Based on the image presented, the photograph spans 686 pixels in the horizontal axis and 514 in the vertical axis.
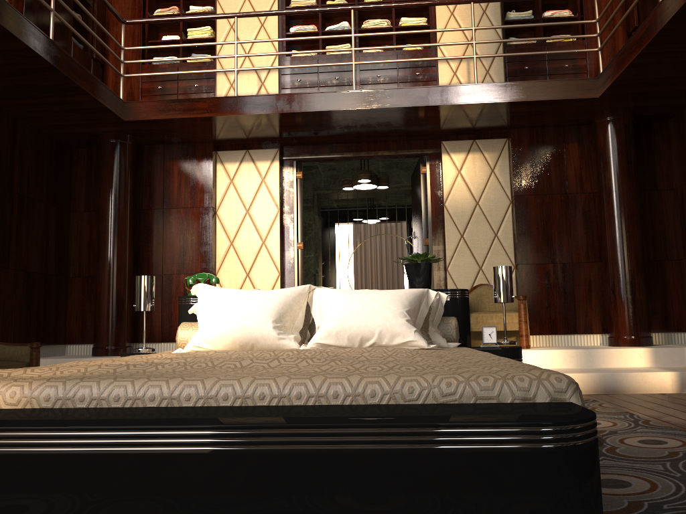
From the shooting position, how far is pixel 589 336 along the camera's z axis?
199 inches

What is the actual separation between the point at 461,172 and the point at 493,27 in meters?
1.24

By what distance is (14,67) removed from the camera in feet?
12.7

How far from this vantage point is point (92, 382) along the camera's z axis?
4.02 ft

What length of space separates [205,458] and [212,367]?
555 millimetres

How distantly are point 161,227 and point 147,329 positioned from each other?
94 centimetres

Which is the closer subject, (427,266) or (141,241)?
(427,266)

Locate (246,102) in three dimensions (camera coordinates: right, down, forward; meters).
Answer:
(-0.79, -1.26, 4.82)

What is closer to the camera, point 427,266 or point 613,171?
point 427,266

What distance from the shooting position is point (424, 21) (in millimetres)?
5733

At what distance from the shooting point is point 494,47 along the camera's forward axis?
548cm

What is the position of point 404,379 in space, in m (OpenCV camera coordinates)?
(0.12, 0.24, 1.18)

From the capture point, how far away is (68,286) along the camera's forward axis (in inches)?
214

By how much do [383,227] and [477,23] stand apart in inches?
105

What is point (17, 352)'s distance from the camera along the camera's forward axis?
3949 mm

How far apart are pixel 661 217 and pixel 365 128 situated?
2.66 metres

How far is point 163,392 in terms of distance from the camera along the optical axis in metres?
1.19

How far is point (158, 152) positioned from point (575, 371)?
13.2 ft

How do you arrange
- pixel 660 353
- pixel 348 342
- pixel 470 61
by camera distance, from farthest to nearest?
pixel 470 61 > pixel 660 353 > pixel 348 342

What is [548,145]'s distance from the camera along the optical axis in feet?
17.2

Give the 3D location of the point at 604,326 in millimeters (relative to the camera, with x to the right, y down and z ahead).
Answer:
(2212, 592, 5023)

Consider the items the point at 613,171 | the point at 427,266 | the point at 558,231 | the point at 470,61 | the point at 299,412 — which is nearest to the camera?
the point at 299,412

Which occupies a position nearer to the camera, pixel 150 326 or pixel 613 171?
pixel 613 171
